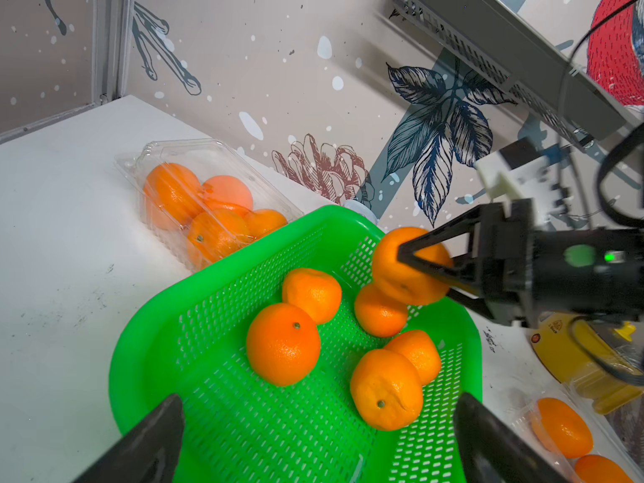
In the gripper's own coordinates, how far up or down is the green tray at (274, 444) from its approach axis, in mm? down by 180 millimetres
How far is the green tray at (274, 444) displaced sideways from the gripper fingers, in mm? left by 38 millimetres
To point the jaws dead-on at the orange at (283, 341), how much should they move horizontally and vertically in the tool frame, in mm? left by 31 millimetres, then down by 107 millimetres
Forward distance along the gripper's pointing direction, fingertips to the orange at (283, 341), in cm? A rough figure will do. 14 centimetres
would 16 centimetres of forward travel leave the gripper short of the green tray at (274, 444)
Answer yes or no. no
